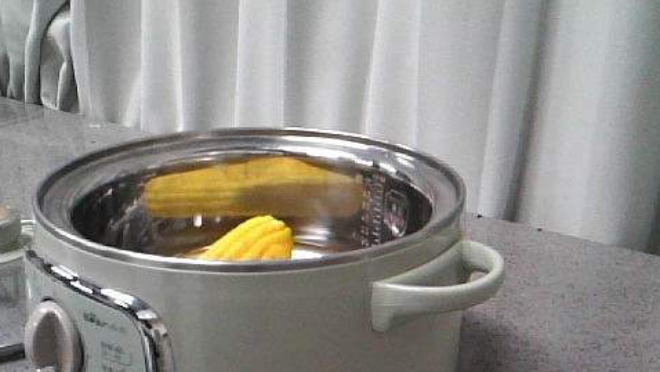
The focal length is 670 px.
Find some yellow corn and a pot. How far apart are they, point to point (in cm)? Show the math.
Yellow corn: pixel (250, 239), depth ≈ 40.6 cm
Pot: pixel (276, 342), depth ≈ 29.7 cm
Difference across the image ≈ 5.5 cm
Depth difference = 40.6 - 29.7 = 10.9 cm
Distance = √(difference across the image² + depth difference²) = √(5.5² + 10.9²) = 12.2 cm
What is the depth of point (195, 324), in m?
0.294
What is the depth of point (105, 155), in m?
0.433
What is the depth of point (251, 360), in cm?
29.9
